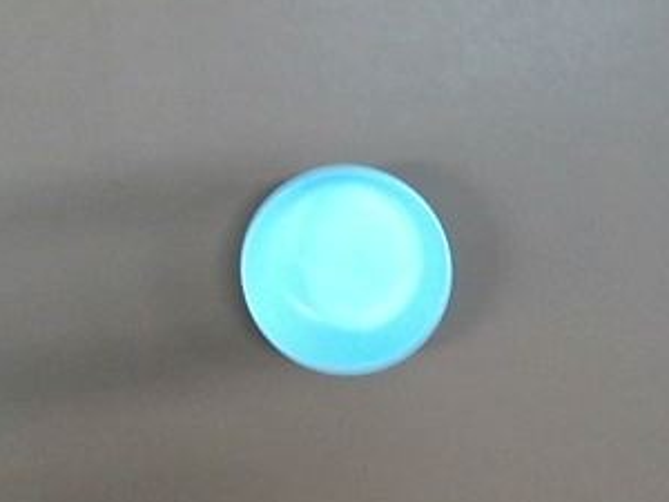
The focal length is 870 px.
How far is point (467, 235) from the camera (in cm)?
53.4
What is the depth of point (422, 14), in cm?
50.7
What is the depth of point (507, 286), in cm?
53.9
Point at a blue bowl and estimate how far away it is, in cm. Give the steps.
Position in the image: (346, 273)
Edges: (239, 269), (453, 269)
Size in pixels = 453 - 239 = 214 px
Real size ≈ 12.7 cm
Distance from the camera = focal length * real size / size in pixels = 870 * 12.7 / 214 = 51.6 cm
